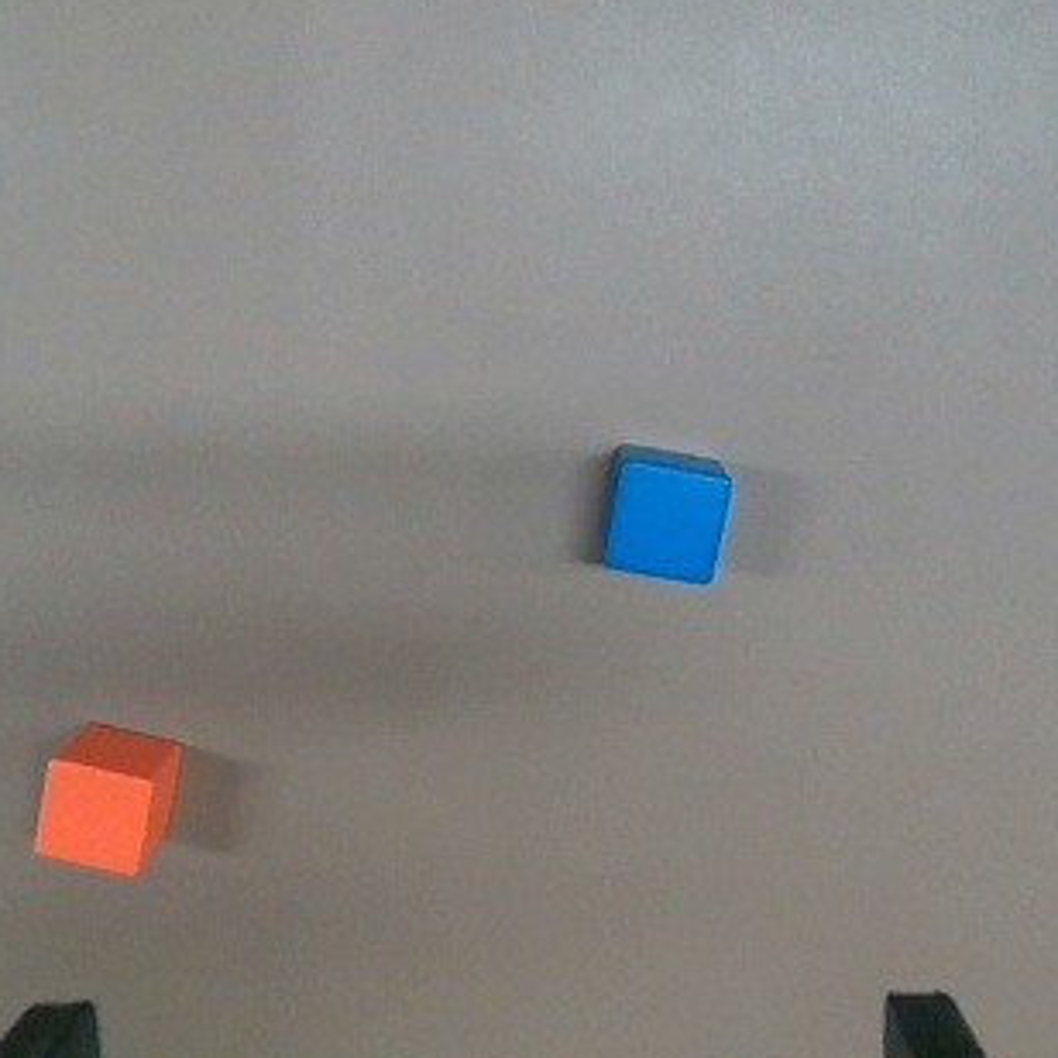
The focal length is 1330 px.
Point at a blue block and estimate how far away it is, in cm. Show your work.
Pixel: (664, 513)
Edge pixels: (654, 578), (677, 453)
Size in pixels = sqrt((677 - 654)^2 + (578 - 453)^2) = 127 px
Real size: about 5.6 cm
Distance = focal length * real size / size in pixels = 1330 * 5.6 / 127 = 58.6 cm
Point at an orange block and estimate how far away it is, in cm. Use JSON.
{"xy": [111, 795], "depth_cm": 61.4}
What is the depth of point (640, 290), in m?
0.613
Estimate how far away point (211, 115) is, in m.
0.598
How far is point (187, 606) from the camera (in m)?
0.648
